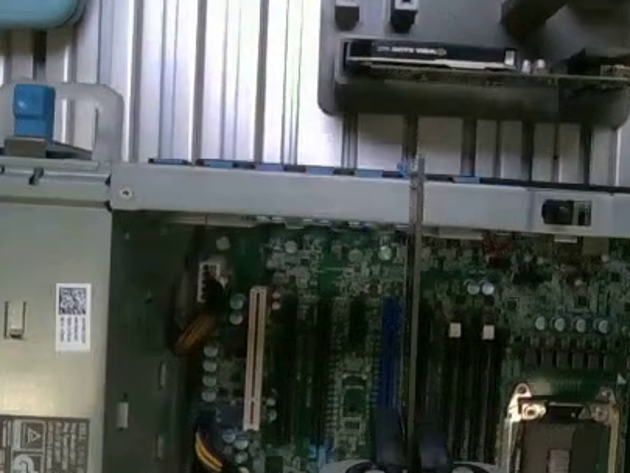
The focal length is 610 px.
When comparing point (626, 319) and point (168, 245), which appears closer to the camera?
point (168, 245)

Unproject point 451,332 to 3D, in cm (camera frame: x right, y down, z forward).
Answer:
(8.3, 5.8, 36.5)

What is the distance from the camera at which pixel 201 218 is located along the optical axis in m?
0.286

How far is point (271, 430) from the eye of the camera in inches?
15.15

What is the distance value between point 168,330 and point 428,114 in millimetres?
210

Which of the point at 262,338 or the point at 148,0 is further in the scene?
the point at 148,0

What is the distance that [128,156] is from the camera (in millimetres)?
396

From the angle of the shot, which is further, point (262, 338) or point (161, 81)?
point (161, 81)

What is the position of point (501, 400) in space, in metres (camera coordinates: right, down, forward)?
(0.119, 0.105, 0.383)

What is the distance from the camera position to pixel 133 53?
0.397 m

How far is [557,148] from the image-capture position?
1.314 feet

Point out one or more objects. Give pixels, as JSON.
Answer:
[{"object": "ram", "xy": [416, 310]}]

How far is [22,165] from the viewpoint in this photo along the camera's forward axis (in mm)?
234

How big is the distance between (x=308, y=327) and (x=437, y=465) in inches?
10.65

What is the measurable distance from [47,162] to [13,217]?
24 millimetres

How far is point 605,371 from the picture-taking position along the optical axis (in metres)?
0.381

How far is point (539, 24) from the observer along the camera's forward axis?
380 mm

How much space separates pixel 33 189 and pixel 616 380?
1.156 ft
